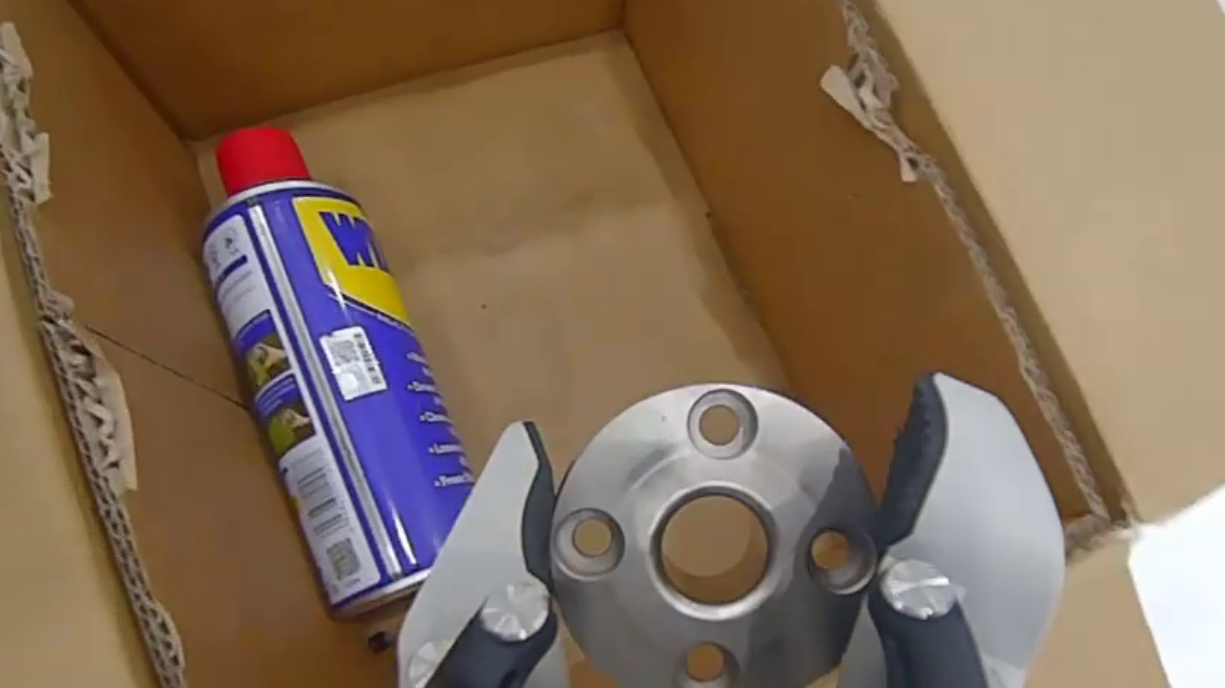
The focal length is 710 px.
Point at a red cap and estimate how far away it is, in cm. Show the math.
Location: (255, 159)
Opposite edges: (217, 167), (298, 147)
Size in the image = √((298 − 217)² + (167 − 147)²) = 83 px
Actual size ≈ 3.1 cm
Depth = focal length × actual size / size in the image = 710 × 3.1 / 83 = 26.5 cm
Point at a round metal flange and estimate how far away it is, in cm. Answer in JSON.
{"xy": [682, 653], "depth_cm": 10.9}
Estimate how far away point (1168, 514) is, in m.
0.19
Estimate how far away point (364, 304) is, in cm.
25.9
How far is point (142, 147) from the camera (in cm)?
24.8
